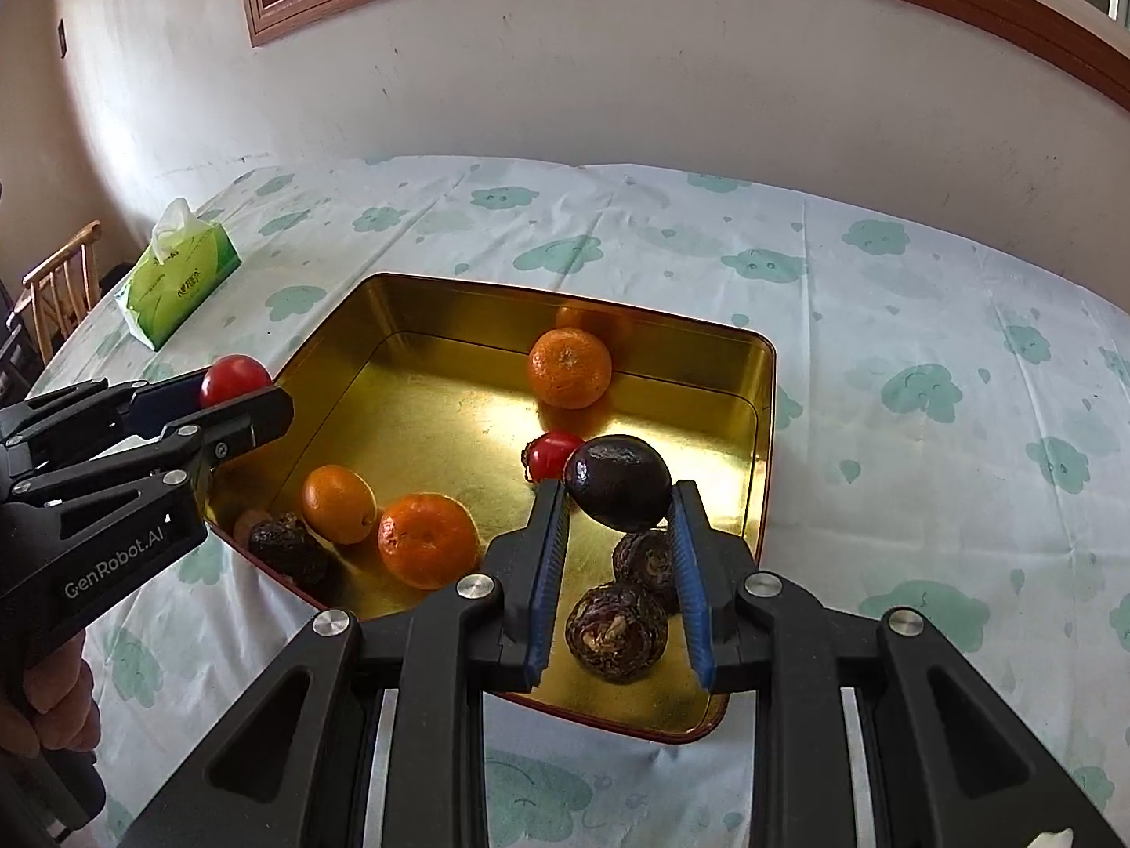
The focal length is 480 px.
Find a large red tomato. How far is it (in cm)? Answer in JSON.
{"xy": [233, 379], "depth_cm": 13.3}
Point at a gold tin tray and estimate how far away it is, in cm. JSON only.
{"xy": [430, 403], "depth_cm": 25.9}
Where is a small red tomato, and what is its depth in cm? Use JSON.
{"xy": [550, 454], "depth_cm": 20.8}
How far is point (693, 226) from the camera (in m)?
0.38
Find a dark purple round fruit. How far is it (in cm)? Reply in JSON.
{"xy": [617, 483], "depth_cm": 11.4}
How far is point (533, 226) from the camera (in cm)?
38.6
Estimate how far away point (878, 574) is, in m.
0.18
